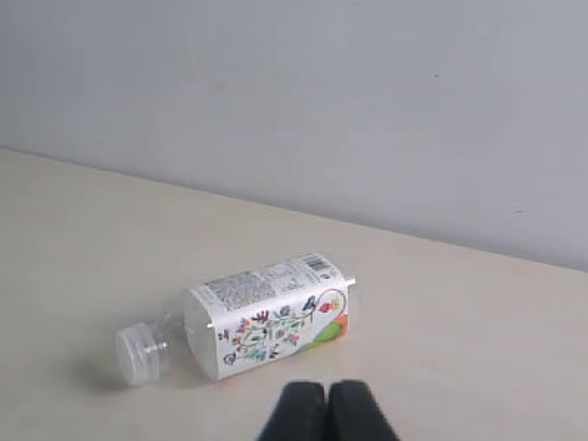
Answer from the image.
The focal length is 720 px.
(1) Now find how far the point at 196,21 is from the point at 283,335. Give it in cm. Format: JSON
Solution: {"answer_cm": 38}
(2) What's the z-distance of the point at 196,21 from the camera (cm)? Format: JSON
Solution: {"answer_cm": 77}
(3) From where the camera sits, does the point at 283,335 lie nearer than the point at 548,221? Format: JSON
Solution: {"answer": true}
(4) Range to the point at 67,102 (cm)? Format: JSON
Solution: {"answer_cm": 90}
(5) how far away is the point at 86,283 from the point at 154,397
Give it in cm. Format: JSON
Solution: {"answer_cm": 18}
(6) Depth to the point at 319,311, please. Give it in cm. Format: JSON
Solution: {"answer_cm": 55}
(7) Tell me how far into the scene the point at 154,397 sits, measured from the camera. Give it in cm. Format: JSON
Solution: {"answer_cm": 52}
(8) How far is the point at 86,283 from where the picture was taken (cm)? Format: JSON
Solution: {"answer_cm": 67}
